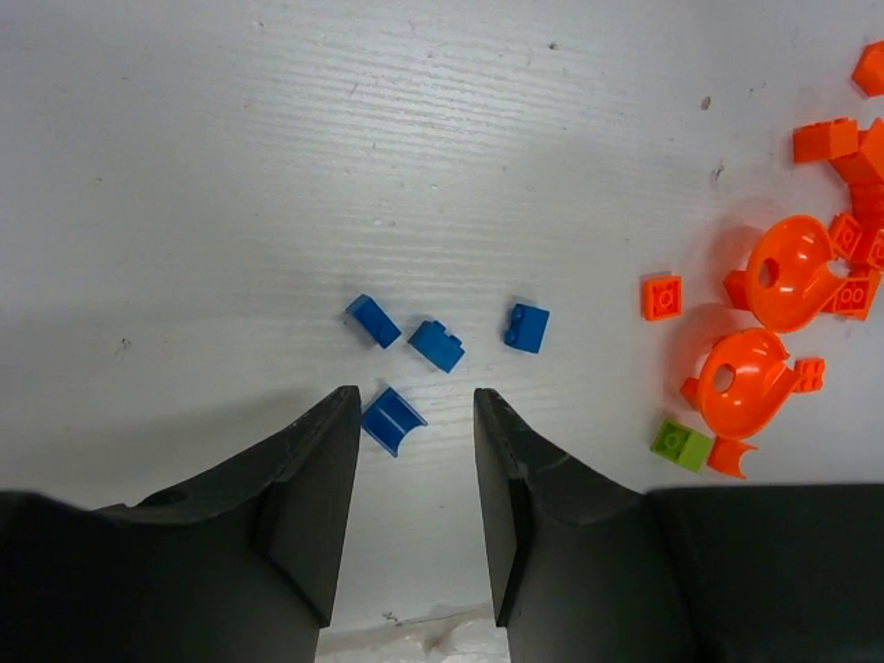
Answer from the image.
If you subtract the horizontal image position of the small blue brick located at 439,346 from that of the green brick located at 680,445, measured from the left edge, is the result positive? yes
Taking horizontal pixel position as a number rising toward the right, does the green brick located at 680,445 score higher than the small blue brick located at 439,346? yes
